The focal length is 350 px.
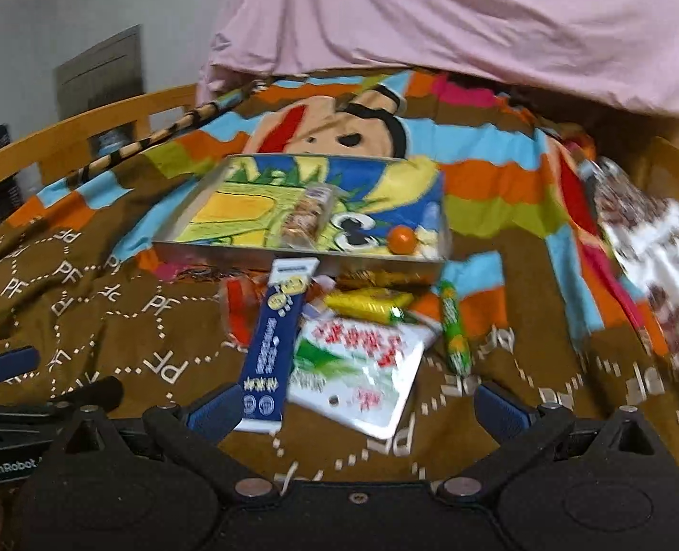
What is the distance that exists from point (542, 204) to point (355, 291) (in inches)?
12.07

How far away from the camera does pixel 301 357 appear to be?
0.884ft

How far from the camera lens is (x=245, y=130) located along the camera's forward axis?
2.073ft

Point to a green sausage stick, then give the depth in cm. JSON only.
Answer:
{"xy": [455, 335], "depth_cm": 27.5}

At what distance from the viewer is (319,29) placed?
776mm

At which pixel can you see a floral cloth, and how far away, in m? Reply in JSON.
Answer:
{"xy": [665, 266], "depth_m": 0.265}

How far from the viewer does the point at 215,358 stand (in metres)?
0.28

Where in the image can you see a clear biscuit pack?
(307,216)

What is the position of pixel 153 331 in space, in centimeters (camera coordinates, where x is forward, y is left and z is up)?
(27.3, 16.0, -4.5)

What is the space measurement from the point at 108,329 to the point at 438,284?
326mm

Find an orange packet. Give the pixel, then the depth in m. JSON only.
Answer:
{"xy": [238, 309], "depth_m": 0.304}

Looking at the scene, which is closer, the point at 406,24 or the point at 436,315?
the point at 436,315

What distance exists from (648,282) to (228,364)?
0.41 meters

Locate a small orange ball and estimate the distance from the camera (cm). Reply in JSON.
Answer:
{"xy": [400, 241], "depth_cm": 39.5}

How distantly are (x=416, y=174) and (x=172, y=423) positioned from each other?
50.5 centimetres

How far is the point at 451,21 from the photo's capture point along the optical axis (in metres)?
0.59

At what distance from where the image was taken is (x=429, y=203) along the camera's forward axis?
465mm

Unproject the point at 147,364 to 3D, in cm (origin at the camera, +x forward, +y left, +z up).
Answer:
(25.2, 15.6, -6.9)

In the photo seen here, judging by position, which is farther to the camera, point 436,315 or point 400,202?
point 400,202

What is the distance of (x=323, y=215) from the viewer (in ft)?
1.45

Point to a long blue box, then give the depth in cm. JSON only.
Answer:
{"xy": [274, 342], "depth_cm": 27.5}

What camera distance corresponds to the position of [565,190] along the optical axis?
436 mm

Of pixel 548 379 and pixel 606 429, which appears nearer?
pixel 606 429
